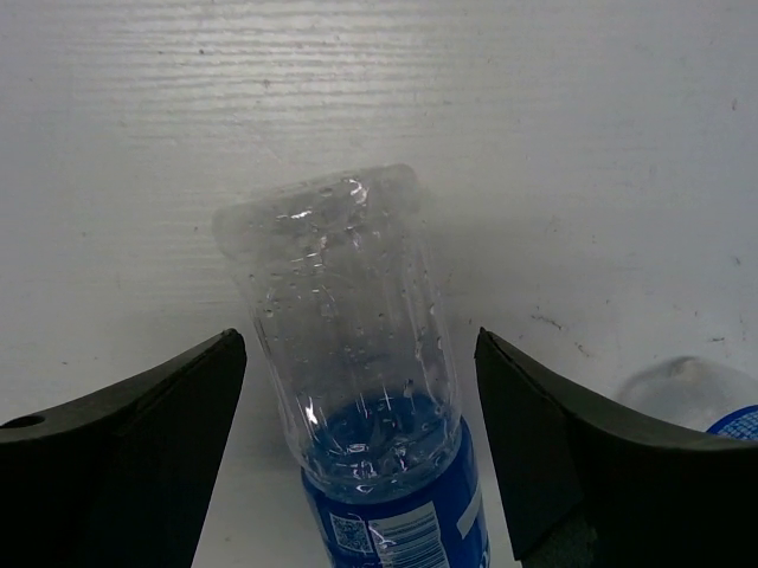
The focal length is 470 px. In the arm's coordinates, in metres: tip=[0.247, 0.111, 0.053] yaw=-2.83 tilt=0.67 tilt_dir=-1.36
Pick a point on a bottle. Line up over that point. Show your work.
Bottle: pixel (327, 253)
Going straight down, the gripper lands at: (356, 314)
Error right in the picture ≈ -0.011 m
Error up in the picture ≈ 0.024 m
Picture right, in the arm's axes = (cos(yaw), sin(yaw)) = (cos(-2.83), sin(-2.83)) = (-0.952, -0.307)
Picture up, in the arm's axes = (-sin(yaw), cos(yaw)) = (0.307, -0.952)
Move = error right · picture right + error up · picture up = -0.011 · (-0.952, -0.307) + 0.024 · (0.307, -0.952) = (0.018, -0.019) m
Target = tip + move = (0.247, 0.111) + (0.018, -0.019) = (0.265, 0.092) m
Distance to move = √(0.018² + (-0.019)²) = 0.026 m
Lined up before moving (within 0.02 m)? 0.026 ≥ 0.02, so no
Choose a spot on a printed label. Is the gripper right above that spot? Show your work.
Printed label: pixel (738, 428)
Going straight down, the gripper lands at: (356, 314)
Error right in the picture ≈ 0.147 m
Error up in the picture ≈ -0.041 m
Picture right, in the arm's axes = (cos(yaw), sin(yaw)) = (cos(-2.83), sin(-2.83)) = (-0.952, -0.307)
Picture up, in the arm's axes = (-sin(yaw), cos(yaw)) = (0.307, -0.952)
Move = error right · picture right + error up · picture up = 0.147 · (-0.952, -0.307) + (-0.041) · (0.307, -0.952) = (-0.153, -0.006) m
Target = tip + move = (0.247, 0.111) + (-0.153, -0.006) = (0.094, 0.105) m
Distance to move = √((-0.153)² + (-0.006)²) = 0.153 m
Lined up (within 0.02 m)? 0.153 ≥ 0.02, so no
